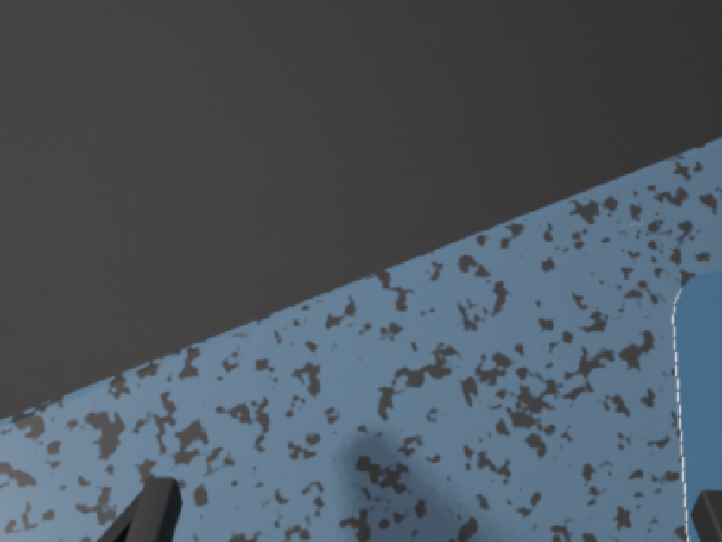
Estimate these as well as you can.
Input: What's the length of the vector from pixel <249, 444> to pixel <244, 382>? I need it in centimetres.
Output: Roughly 1.4 centimeters in a straight line.
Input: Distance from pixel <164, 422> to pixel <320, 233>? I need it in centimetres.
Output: About 89.6 centimeters apart.
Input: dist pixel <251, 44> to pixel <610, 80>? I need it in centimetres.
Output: About 54.8 centimeters apart.
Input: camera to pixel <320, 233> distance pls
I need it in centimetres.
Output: Maybe 105.0 centimeters.
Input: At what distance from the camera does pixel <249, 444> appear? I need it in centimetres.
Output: Roughly 15.7 centimeters from the viewpoint.
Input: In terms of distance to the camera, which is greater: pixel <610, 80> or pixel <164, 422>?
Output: I think pixel <610, 80>.
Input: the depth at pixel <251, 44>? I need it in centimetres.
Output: It's roughly 113.5 centimeters from the lens.
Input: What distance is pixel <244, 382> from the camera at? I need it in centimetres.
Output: The depth is 16.1 centimeters.
